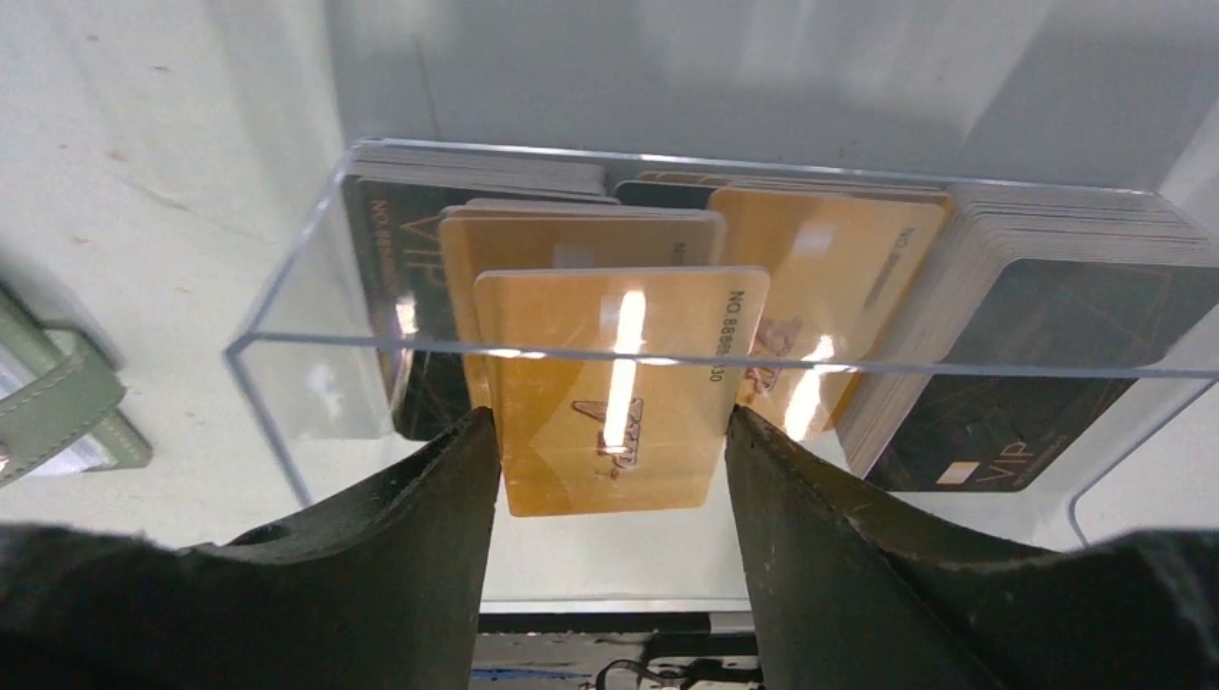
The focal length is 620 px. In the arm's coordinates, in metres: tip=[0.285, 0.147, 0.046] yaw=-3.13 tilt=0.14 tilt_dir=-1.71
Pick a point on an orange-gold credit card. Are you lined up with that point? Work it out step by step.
Orange-gold credit card: at (611, 424)
Where the gripper would land: (612, 418)
Offset right in the image ≈ 0.000 m
Offset up in the image ≈ 0.004 m
Image right, in the arm's axes = (cos(yaw), sin(yaw)) = (cos(-3.13), sin(-3.13)) = (-1.000, -0.012)
Image up, in the arm's axes = (-sin(yaw), cos(yaw)) = (0.012, -1.000)
Move = offset right × image right + offset up × image up = 0.000 × (-1.000, -0.012) + 0.004 × (0.012, -1.000) = (0.000, -0.004) m
Target = tip + move = (0.285, 0.147) + (0.000, -0.004) = (0.285, 0.143) m
Distance to move = √(0.000² + (-0.004)²) = 0.004 m
Lined up (within 0.02 m)? 0.004 < 0.02, so yes
